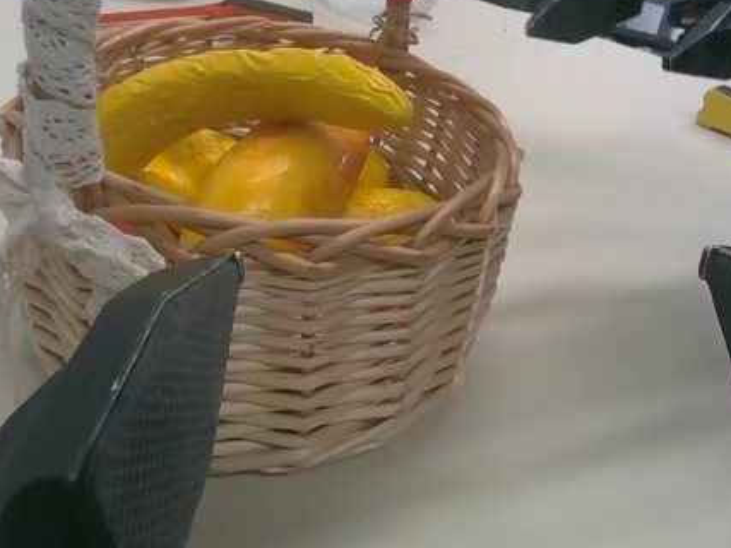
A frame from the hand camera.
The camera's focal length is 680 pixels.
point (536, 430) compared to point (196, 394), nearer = point (196, 394)
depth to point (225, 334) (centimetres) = 10
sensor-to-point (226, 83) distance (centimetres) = 25
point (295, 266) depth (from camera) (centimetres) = 18
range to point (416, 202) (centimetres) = 30
